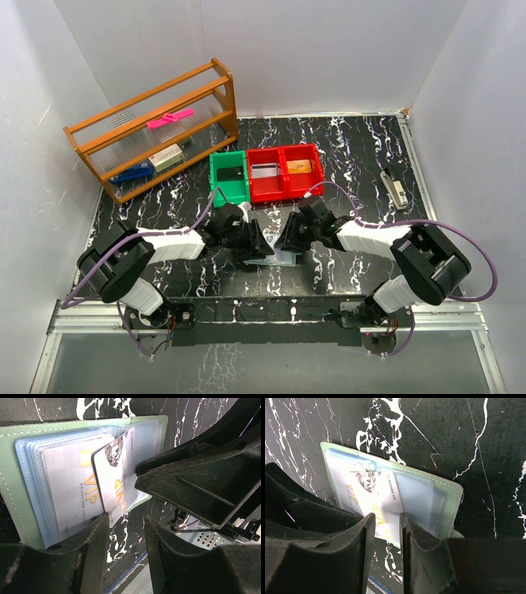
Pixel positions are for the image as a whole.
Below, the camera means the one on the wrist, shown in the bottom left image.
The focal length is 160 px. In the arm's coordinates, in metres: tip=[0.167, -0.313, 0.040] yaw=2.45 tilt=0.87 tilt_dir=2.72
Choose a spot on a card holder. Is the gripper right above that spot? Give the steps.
Card holder: at (16, 479)
Spot straight below the gripper: (113, 509)
Offset right in the picture ≈ -0.062 m
Offset up in the picture ≈ 0.061 m
Picture right, in the arm's axes = (cos(yaw), sin(yaw)) = (cos(2.45), sin(2.45)) = (-0.770, 0.638)
Picture up, in the arm's axes = (-sin(yaw), cos(yaw)) = (-0.638, -0.770)
Move = offset right · picture right + offset up · picture up = -0.062 · (-0.770, 0.638) + 0.061 · (-0.638, -0.770) = (0.009, -0.087) m
Target = tip + move = (0.167, -0.313) + (0.009, -0.087) = (0.176, -0.400) m
Distance to move = √(0.009² + (-0.087)²) = 0.087 m
Lined up (within 0.02 m)? 0.087 ≥ 0.02, so no
